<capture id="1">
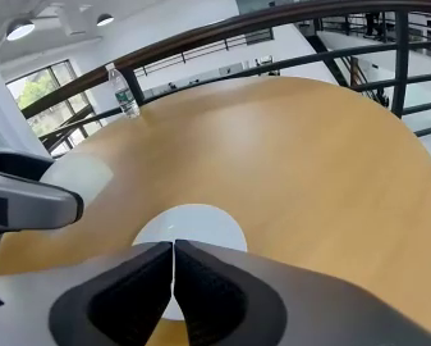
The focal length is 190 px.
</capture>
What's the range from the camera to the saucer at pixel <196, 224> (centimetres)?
26
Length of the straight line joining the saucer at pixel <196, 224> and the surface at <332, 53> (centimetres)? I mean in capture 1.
90
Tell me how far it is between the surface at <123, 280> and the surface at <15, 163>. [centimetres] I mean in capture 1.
17
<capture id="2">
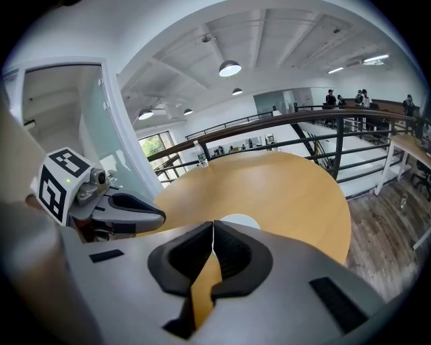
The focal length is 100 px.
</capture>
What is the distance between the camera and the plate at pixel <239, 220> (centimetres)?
30
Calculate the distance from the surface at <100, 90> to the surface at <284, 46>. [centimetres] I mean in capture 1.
525
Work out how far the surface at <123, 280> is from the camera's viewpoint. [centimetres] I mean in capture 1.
6
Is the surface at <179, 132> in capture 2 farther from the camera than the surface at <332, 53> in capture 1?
Yes.
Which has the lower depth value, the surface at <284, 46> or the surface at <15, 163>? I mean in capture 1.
surface at <15, 163>
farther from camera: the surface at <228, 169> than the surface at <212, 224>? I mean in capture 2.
Yes.
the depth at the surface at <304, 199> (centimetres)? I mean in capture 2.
27
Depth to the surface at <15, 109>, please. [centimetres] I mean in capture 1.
69
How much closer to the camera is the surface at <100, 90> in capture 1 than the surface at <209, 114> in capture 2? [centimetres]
117
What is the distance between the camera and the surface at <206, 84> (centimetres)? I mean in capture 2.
452
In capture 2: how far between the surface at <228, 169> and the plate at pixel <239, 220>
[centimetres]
42
